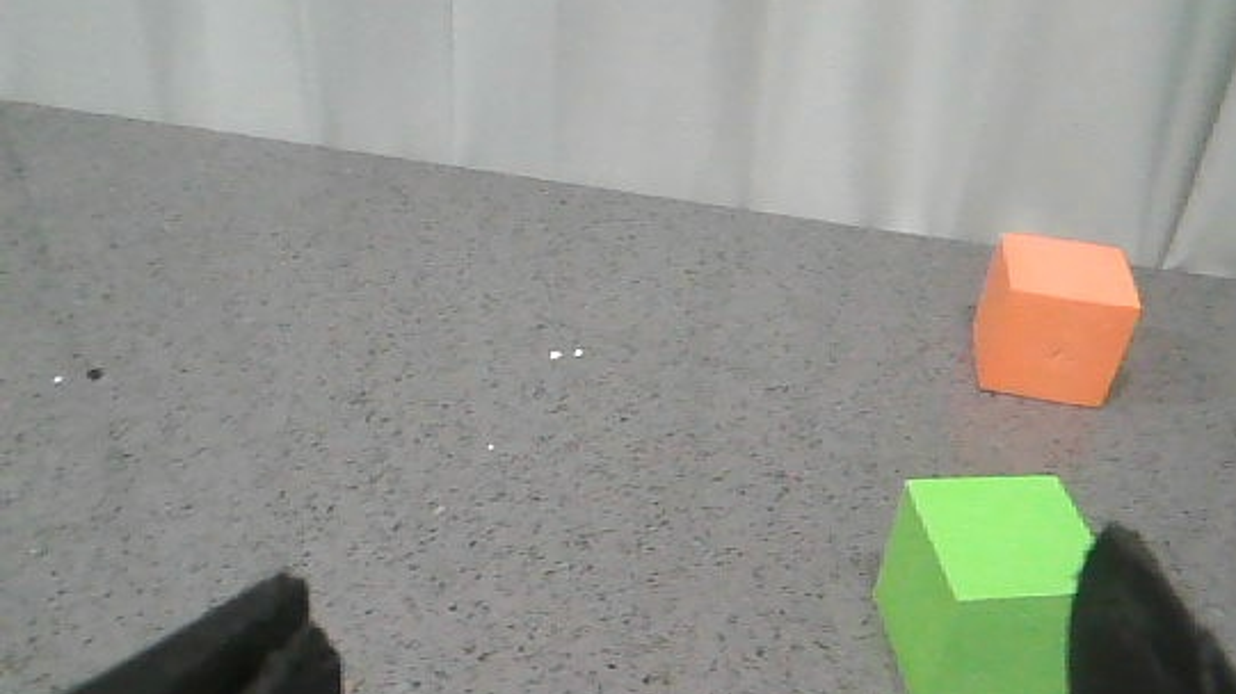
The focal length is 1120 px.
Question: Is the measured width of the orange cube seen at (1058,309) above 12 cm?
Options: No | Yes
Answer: No

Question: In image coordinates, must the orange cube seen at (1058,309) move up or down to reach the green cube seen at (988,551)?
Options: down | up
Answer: down

